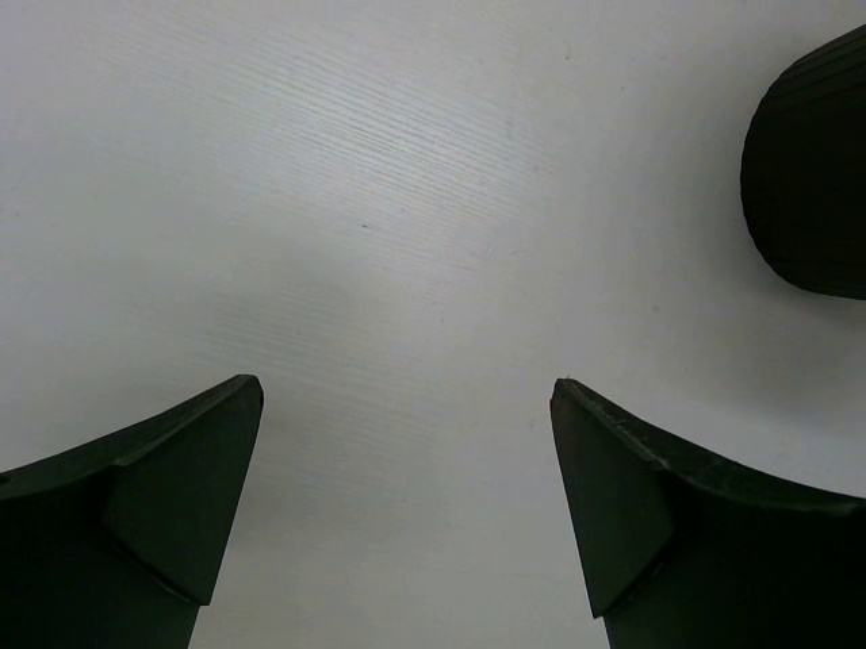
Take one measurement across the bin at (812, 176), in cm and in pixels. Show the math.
Physical span ≈ 16.2 cm
Opposite edges: (803, 57), (803, 288)
Span in the image = 288 - 57 = 231 px
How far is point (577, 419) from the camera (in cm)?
12.5
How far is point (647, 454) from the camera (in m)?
0.089
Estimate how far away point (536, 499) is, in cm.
37.0
